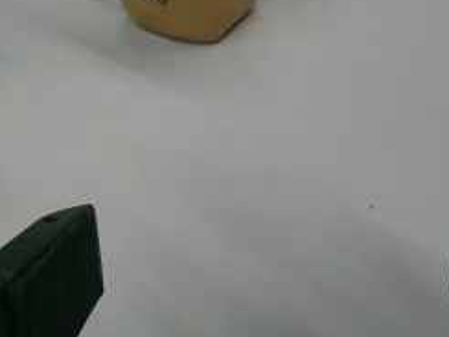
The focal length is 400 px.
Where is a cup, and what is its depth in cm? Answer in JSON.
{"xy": [186, 10], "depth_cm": 21.2}
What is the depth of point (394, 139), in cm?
18.1
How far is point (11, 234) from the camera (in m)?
0.17
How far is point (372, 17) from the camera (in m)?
0.24
